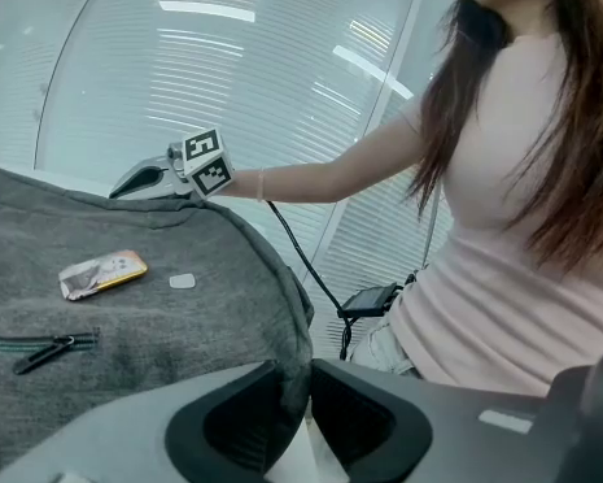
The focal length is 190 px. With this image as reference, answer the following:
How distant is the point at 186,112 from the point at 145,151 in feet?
0.535

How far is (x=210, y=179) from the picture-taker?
27.8cm

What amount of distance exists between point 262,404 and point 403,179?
779 millimetres

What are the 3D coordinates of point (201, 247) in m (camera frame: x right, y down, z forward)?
(-0.110, 0.005, 0.200)

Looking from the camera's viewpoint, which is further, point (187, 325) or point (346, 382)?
point (187, 325)

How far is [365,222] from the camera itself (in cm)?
69.2

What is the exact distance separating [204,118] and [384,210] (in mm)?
657

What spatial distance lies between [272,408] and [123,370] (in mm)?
82

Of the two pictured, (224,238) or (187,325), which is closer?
(187,325)

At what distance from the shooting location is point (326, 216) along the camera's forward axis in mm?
641

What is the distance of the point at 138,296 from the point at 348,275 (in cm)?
71.6

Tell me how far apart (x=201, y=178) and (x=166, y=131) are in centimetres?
38.7

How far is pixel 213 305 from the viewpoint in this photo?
13.4 centimetres

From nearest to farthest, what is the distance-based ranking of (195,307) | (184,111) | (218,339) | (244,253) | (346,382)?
1. (346,382)
2. (218,339)
3. (195,307)
4. (244,253)
5. (184,111)

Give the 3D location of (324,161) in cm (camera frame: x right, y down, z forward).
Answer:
(7.3, -25.0, 59.7)

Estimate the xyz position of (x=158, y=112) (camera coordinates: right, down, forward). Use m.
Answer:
(-0.400, -0.385, 0.439)

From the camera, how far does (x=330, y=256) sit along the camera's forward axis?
707mm

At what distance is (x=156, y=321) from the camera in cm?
9.8

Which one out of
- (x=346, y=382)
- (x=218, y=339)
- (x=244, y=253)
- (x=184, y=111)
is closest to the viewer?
(x=346, y=382)

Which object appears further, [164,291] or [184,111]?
[184,111]

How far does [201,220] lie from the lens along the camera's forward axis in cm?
24.1

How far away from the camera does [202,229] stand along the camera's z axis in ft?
0.748

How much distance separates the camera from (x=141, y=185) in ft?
0.838
